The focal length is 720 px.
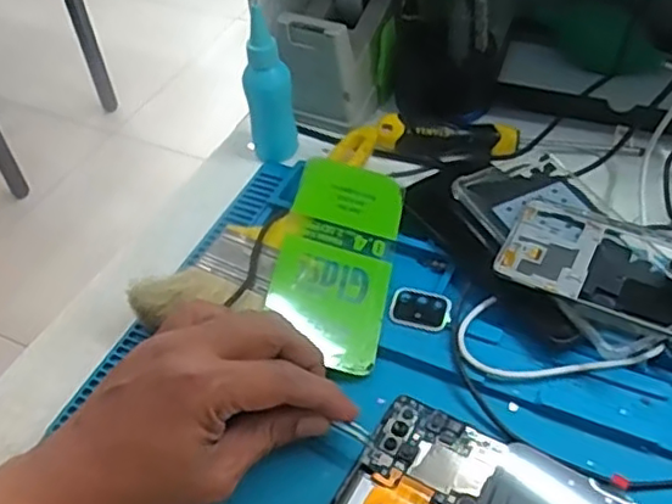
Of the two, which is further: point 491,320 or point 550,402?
point 491,320

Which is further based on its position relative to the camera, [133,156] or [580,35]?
[133,156]

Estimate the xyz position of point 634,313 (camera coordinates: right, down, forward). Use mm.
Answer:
(169, 35, 406)

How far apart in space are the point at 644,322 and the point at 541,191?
0.114 metres

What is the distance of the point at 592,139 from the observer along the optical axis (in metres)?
0.544

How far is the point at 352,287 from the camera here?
44.5cm

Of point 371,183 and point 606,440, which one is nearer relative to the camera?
point 606,440

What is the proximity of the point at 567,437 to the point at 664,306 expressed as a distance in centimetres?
9.6

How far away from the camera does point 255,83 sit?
0.512m

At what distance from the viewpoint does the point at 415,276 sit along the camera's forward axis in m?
0.457

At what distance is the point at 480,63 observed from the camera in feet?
1.842

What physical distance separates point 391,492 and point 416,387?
68mm

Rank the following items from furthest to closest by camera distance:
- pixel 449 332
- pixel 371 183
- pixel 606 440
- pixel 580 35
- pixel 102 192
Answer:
pixel 102 192
pixel 580 35
pixel 371 183
pixel 449 332
pixel 606 440

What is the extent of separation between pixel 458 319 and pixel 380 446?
9.3 centimetres

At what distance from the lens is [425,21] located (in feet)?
1.876

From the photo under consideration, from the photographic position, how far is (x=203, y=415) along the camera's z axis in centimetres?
32.8

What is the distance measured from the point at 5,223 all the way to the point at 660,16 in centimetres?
144.1

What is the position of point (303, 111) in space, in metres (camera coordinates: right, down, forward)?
(-0.025, -0.110, 0.558)

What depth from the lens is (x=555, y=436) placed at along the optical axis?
15.19 inches

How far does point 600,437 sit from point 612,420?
0.011 metres

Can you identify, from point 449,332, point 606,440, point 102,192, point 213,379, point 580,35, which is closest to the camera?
point 213,379

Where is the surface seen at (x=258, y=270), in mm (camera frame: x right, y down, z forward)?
(-48, 12, 444)

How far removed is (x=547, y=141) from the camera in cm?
55.1
